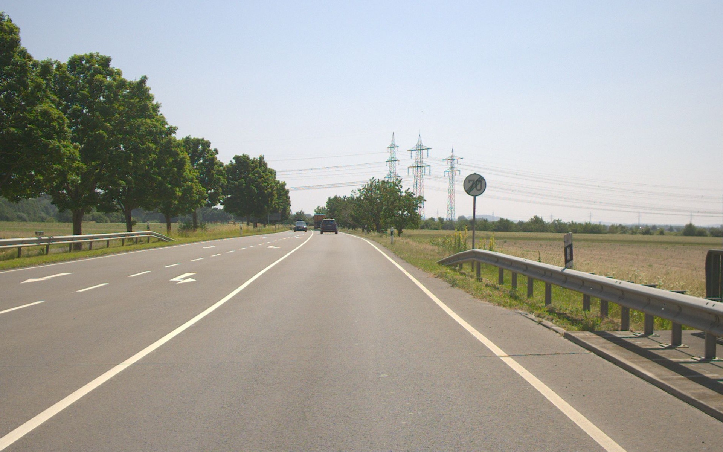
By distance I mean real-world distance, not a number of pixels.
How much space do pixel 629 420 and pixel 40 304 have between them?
1450cm

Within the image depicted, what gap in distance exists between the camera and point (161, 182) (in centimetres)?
7767

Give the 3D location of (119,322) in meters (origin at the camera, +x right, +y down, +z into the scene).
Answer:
(-3.39, 1.42, 18.26)

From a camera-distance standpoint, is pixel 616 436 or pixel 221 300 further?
pixel 221 300

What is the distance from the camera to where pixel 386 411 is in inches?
386

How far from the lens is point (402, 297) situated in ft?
79.8

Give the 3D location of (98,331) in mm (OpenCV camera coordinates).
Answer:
(-3424, 1432, 16918)

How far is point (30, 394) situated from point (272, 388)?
2024mm

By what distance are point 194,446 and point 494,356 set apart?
20.0 feet

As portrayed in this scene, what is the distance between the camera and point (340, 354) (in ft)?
46.1

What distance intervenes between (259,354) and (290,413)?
14.8 ft

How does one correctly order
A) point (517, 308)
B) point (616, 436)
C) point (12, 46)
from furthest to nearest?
point (12, 46) → point (517, 308) → point (616, 436)

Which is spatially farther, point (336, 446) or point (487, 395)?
point (487, 395)

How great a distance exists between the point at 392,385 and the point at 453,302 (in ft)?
38.4

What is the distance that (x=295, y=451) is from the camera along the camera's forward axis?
8.12 metres

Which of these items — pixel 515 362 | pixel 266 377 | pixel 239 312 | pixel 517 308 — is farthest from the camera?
pixel 517 308

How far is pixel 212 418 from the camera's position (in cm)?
962

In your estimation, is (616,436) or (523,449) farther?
(616,436)

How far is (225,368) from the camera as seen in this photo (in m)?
12.8

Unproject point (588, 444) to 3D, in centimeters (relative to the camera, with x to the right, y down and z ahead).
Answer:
(149, 145, 843)

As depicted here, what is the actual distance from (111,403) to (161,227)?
6197cm

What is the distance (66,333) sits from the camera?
53.9 feet

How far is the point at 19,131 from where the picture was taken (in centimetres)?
4553
